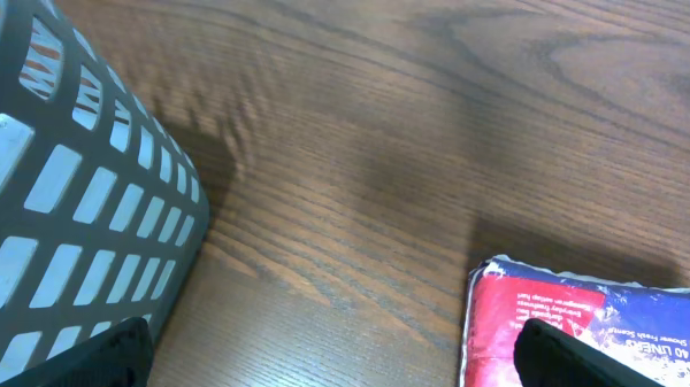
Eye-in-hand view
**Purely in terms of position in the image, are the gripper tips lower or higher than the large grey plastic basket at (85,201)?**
In the image, the gripper tips appear lower than the large grey plastic basket at (85,201).

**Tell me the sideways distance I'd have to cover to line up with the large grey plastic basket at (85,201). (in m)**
It's 0.099 meters left.

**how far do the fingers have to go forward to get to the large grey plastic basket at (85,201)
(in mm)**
Roughly 65 millimeters.

